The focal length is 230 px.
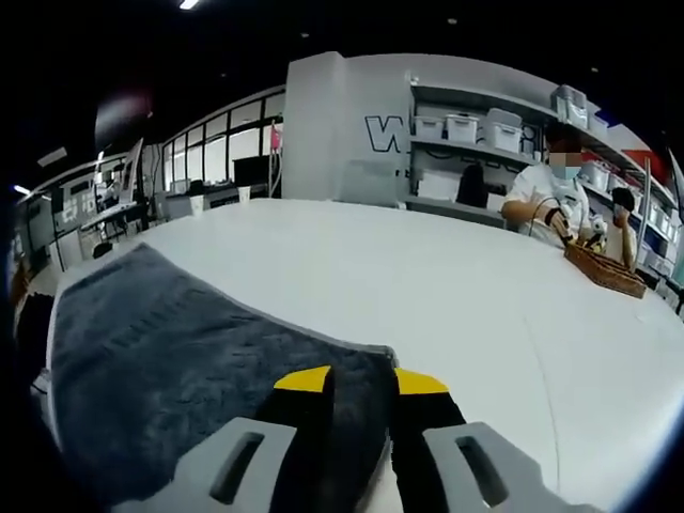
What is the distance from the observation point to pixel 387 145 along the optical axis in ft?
7.773

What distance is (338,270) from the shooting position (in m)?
0.362

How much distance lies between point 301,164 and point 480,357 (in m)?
2.857

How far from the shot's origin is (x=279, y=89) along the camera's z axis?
2.850m

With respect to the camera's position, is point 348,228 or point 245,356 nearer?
point 245,356

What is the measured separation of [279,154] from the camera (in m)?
2.542

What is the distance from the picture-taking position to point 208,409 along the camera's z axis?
121 mm

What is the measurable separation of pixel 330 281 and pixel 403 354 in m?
0.162

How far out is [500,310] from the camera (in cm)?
26.7

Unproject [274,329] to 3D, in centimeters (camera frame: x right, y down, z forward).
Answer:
(-8.2, 6.5, 21.7)

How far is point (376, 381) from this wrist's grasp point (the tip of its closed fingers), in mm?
53

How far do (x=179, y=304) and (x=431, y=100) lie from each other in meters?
2.657

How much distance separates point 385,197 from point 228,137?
3.938 metres

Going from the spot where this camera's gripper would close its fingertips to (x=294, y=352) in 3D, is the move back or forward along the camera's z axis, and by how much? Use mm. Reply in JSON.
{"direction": "forward", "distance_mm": 65}

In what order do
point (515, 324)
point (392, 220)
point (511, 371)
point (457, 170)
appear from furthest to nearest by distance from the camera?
point (457, 170), point (392, 220), point (515, 324), point (511, 371)

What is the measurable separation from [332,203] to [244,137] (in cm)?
386.4

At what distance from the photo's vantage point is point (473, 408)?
0.138 m

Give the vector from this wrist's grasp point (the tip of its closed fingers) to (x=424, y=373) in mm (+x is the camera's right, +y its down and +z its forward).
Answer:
(53, 40, 52)

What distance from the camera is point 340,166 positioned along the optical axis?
99.03 inches

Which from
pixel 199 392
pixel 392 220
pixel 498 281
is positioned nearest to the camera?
pixel 199 392

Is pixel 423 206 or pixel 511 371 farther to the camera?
pixel 423 206

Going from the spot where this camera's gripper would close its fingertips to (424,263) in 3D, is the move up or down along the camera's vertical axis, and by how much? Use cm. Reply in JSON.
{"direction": "up", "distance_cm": 6.2}

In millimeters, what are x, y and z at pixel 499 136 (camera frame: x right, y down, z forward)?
(1224, -1098, 1360)

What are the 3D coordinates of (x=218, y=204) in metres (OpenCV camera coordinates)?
(-1.487, -0.688, 2.096)

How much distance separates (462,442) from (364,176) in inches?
79.68

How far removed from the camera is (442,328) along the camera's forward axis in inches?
9.34

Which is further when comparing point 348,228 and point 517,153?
point 517,153
